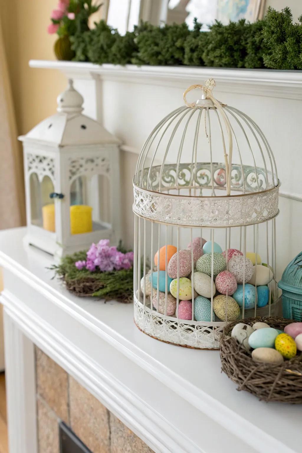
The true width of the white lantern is 0.20 m.
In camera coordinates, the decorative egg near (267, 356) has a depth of 1.06 m.
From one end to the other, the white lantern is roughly 0.37 m.
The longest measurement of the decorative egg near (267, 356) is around 0.04 m.
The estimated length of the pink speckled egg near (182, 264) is 0.05 m.
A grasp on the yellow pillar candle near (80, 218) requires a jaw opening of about 0.05 m.
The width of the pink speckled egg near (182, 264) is 0.04 m.
